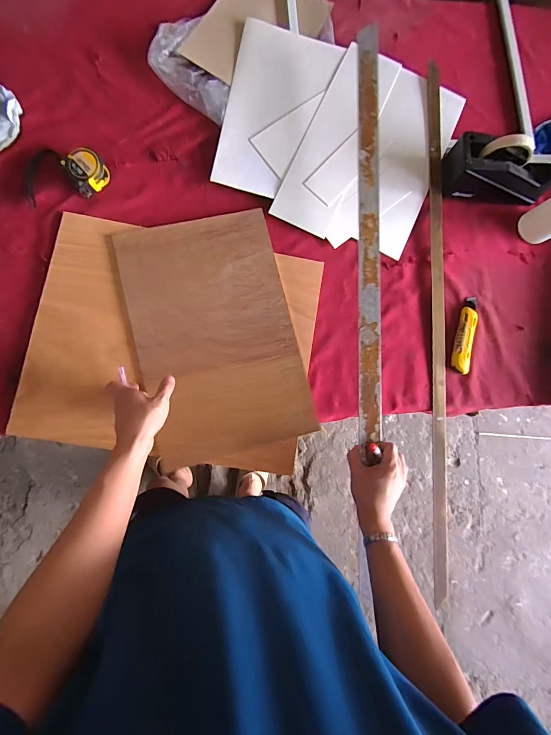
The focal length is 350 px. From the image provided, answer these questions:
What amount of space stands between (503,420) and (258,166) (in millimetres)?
1434

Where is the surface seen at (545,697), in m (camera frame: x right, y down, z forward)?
(1.051, 1.284, 1.354)

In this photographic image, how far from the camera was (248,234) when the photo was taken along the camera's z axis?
65.0 centimetres

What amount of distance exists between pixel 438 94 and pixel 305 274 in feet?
1.589

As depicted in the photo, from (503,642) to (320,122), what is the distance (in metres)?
1.890

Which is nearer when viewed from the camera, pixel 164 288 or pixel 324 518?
pixel 164 288

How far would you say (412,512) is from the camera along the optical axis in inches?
54.67

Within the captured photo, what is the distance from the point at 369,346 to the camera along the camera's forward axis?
59.7 centimetres

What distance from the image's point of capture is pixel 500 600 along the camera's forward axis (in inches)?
54.94

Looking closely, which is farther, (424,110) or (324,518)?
(324,518)

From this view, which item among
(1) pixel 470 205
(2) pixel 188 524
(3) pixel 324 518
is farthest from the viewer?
(3) pixel 324 518

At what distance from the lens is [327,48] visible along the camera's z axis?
71.4 cm

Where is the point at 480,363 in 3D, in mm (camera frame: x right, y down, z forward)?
(396, -7, 672)

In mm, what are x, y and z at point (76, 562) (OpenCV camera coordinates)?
(-198, 194, 347)

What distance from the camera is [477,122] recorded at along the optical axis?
72.9cm

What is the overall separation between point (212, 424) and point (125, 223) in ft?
1.304

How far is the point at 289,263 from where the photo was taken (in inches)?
25.62

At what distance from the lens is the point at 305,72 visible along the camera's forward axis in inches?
27.57

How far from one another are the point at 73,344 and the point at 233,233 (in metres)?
0.343

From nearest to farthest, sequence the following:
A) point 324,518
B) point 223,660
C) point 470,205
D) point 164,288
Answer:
point 223,660
point 164,288
point 470,205
point 324,518

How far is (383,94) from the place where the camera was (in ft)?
2.328

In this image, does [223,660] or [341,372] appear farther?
[341,372]

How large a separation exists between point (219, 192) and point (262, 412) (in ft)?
1.390
